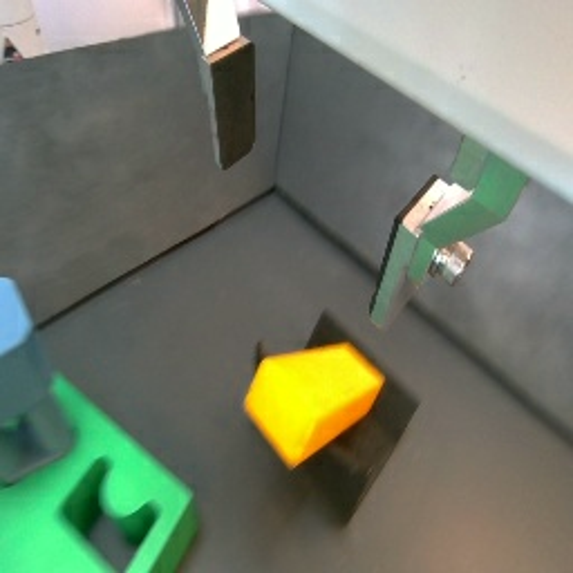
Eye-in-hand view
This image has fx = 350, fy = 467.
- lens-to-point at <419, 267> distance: 11 centimetres.
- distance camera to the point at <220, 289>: 44 centimetres.
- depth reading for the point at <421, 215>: 11 centimetres.
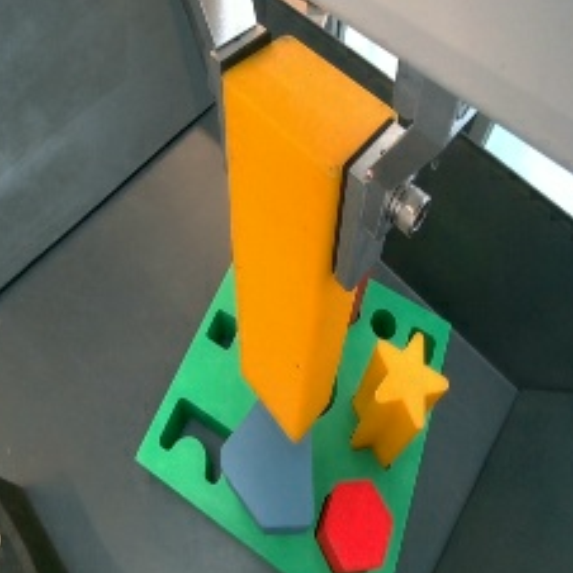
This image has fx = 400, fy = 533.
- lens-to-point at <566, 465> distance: 36 centimetres.
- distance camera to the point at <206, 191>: 53 centimetres.
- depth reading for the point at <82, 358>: 43 centimetres.
